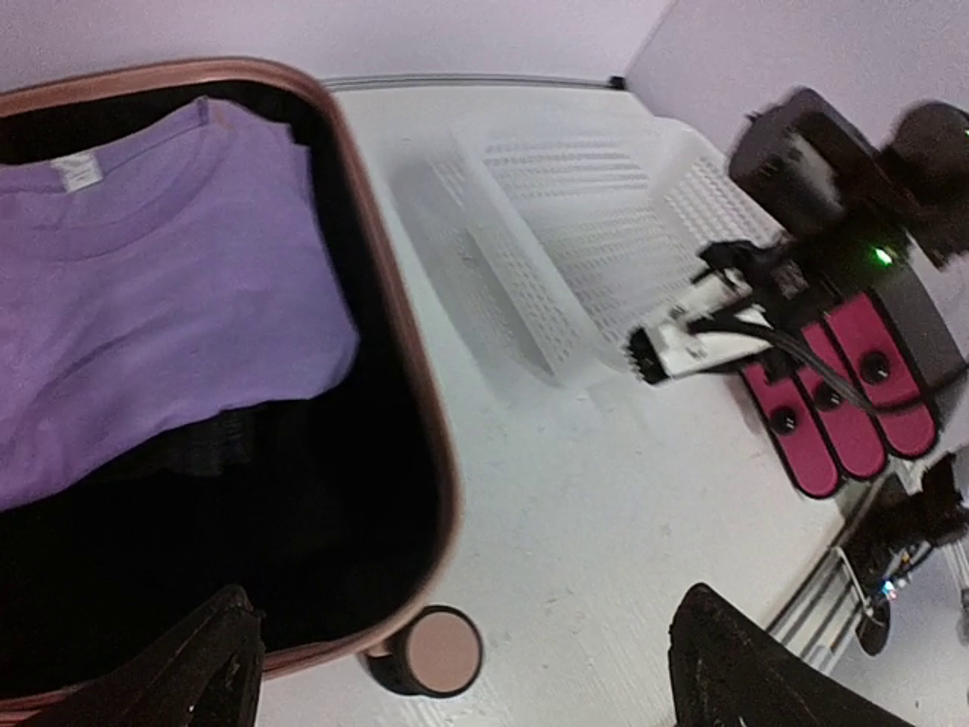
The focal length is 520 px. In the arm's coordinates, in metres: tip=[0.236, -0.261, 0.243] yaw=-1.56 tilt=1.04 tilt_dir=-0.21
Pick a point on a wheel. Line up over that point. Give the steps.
Wheel: at (432, 652)
Spot straight below the gripper: (367, 630)
Gap right in the image ~ 0.045 m
Gap up in the image ~ -0.008 m
Image right, in the arm's axes = (cos(yaw), sin(yaw)) = (cos(-1.56), sin(-1.56)) = (0.011, -1.000)
Image up, in the arm's axes = (-sin(yaw), cos(yaw)) = (1.000, 0.011)
Move = gap right * image right + gap up * image up = 0.045 * (0.011, -1.000) + (-0.008) * (1.000, 0.011) = (-0.008, -0.045) m
New position = tip + move = (0.236, -0.261) + (-0.008, -0.045) = (0.228, -0.306) m
Distance to move = sqrt((-0.008)**2 + (-0.045)**2) = 0.046 m
Lined up before moving (within 0.02 m)? 0.046 >= 0.02, so no
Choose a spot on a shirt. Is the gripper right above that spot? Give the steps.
Shirt: at (137, 303)
Spot straight below the gripper: (367, 630)
Gap right in the image ~ -0.147 m
Gap up in the image ~ 0.156 m
Image right, in the arm's axes = (cos(yaw), sin(yaw)) = (cos(-1.56), sin(-1.56)) = (0.011, -1.000)
Image up, in the arm's axes = (-sin(yaw), cos(yaw)) = (1.000, 0.011)
Move = gap right * image right + gap up * image up = -0.147 * (0.011, -1.000) + 0.156 * (1.000, 0.011) = (0.154, 0.149) m
New position = tip + move = (0.236, -0.261) + (0.154, 0.149) = (0.390, -0.112) m
Distance to move = sqrt(0.154**2 + 0.149**2) = 0.214 m
Lined up (within 0.02 m)? 0.214 >= 0.02, so no
